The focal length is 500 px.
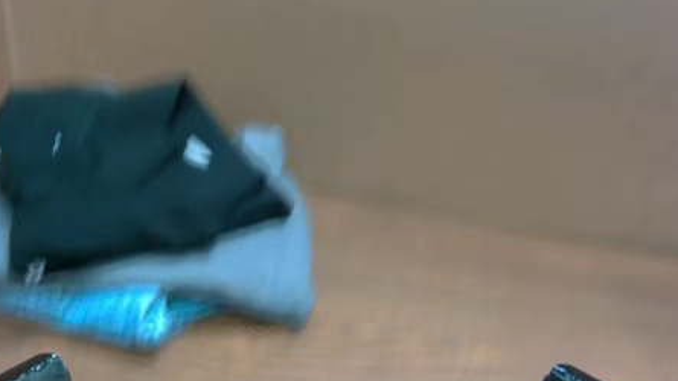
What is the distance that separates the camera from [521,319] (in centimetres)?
45.9

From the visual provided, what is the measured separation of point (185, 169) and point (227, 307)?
112 millimetres

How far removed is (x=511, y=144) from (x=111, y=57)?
47.9 centimetres

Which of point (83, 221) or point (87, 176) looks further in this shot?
point (87, 176)

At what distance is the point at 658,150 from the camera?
0.577 metres

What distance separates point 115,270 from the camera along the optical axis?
1.054 feet

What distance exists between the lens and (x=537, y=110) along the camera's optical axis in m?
0.564

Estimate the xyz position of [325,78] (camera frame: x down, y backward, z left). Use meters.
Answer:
(-0.126, -0.565, 0.016)

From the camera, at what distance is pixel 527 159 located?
59.1 cm

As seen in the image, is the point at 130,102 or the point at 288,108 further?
the point at 288,108

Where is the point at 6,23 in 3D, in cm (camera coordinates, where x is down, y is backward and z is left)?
(-20.0, -57.2, 39.8)

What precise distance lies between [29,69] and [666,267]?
2.672 ft

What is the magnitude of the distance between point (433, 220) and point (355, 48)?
0.228 metres

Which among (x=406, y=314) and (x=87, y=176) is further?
(x=406, y=314)

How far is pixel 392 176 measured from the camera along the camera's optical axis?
0.615 m

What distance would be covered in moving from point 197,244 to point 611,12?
1.506ft

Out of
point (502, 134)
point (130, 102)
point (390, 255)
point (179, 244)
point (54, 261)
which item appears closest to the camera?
point (54, 261)

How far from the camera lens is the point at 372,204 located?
2.075ft

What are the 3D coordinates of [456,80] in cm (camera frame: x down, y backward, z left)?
(-12.0, -55.4, -12.7)

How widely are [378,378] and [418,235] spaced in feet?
0.798

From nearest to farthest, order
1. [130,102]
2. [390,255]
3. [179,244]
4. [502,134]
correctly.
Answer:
[179,244] → [130,102] → [390,255] → [502,134]

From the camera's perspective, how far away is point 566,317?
0.472m

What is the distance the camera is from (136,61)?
57.6 centimetres
